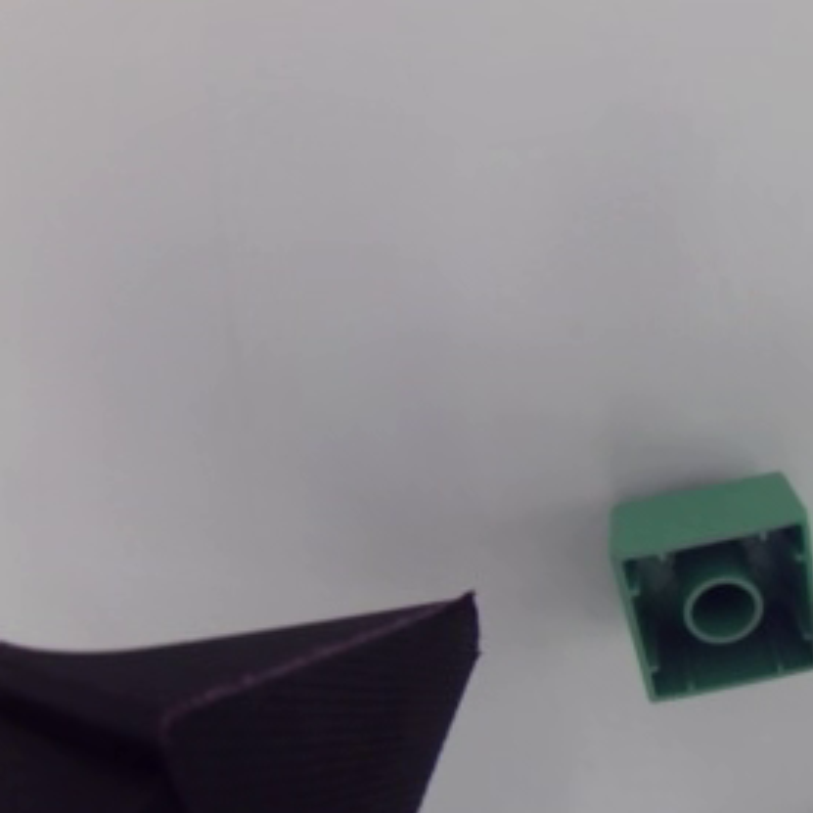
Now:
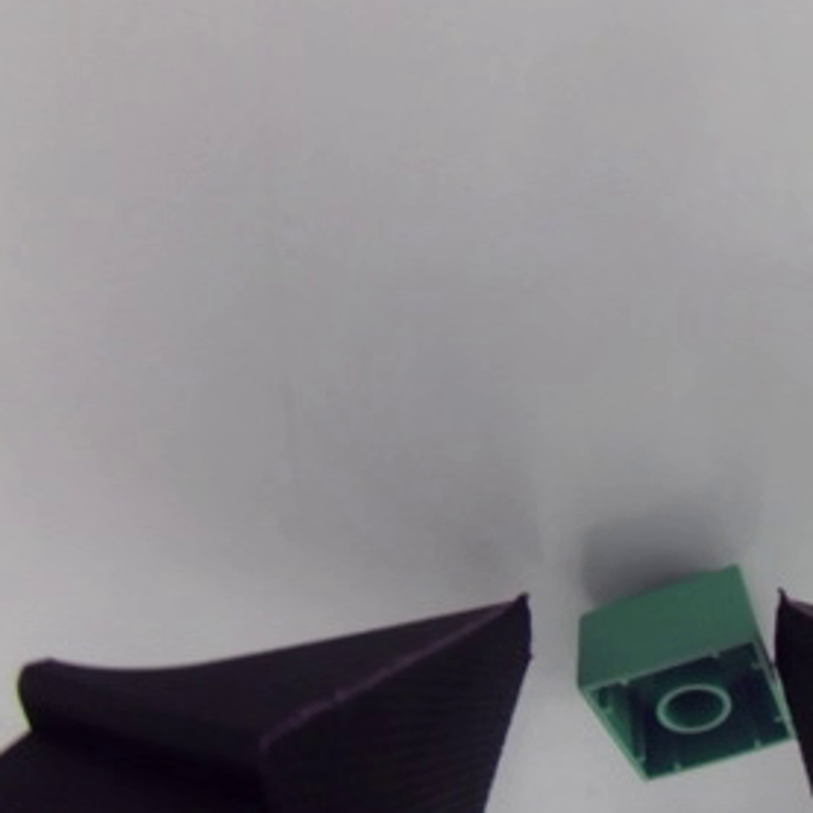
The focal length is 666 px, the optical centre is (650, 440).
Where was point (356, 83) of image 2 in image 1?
[276, 65]
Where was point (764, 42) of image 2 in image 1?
out of view
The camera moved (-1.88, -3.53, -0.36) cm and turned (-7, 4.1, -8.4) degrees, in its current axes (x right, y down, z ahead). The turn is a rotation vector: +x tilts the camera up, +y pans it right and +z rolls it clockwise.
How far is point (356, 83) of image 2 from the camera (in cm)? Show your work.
In image 1: (276, 65)
Lens distortion: too large to triangulate
Depth by eye ≈ 8.3 cm
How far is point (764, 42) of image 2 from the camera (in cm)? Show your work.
In image 1: out of view, so can't triangulate
Depth by eye ≈ 8.4 cm
